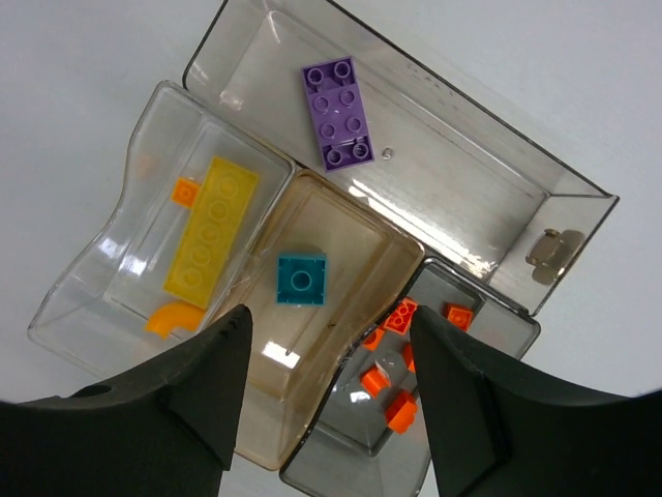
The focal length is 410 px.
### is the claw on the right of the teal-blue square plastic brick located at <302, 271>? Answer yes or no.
yes

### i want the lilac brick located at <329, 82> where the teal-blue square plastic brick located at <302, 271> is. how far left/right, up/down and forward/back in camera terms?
left by 17 mm, then down by 115 mm, then forward by 12 mm

